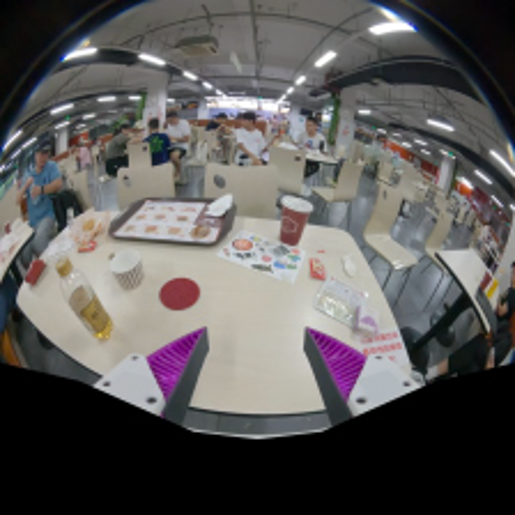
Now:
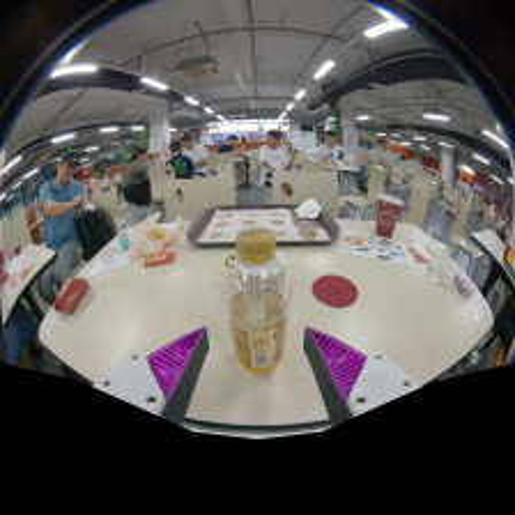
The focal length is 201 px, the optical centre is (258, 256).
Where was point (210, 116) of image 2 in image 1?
[209, 90]
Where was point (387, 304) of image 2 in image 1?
[217, 319]
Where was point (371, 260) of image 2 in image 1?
[242, 269]
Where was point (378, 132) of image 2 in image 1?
[378, 128]
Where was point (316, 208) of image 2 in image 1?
[225, 205]
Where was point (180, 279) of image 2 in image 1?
[91, 265]
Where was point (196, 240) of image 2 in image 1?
[114, 232]
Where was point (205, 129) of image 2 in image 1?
[204, 103]
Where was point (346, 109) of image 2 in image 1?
[347, 100]
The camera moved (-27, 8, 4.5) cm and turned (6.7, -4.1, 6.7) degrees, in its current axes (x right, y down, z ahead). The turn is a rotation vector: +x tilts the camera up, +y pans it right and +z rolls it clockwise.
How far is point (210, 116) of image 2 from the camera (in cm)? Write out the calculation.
In image 1: (209, 90)
Lens distortion: too large to triangulate
Depth by eye ≈ 581.9 cm
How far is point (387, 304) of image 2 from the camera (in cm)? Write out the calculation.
In image 1: (217, 319)
Lens distortion: too large to triangulate
Depth by eye ≈ 30.4 cm
